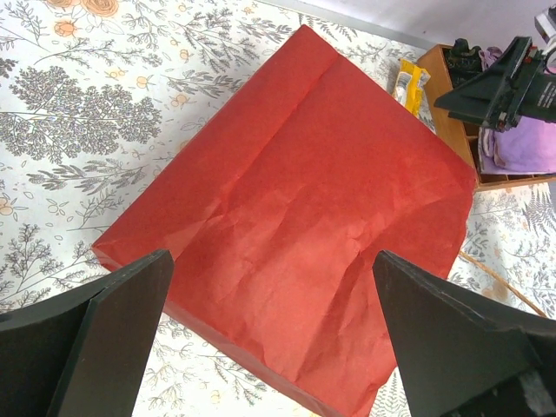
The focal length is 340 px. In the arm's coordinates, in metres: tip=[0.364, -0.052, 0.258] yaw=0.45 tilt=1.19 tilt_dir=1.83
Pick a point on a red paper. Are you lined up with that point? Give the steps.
Red paper: pixel (314, 174)
Spot straight below the gripper: (204, 276)
Gap right in the picture ≈ 0.090 m
Gap up in the picture ≈ 0.093 m
Picture right, in the arm's axes = (cos(yaw), sin(yaw)) = (cos(0.45), sin(0.45)) = (0.900, 0.435)
Picture up, in the arm's axes = (-sin(yaw), cos(yaw)) = (-0.435, 0.900)
Move = gap right * picture right + gap up * picture up = 0.090 * (0.900, 0.435) + 0.093 * (-0.435, 0.900) = (0.041, 0.123) m
Goal = tip + move = (0.364, -0.052) + (0.041, 0.123) = (0.405, 0.071) m
Distance to move = sqrt(0.041^2 + 0.123^2) = 0.130 m
Lined up (within 0.02 m)? 0.130 >= 0.02, so no
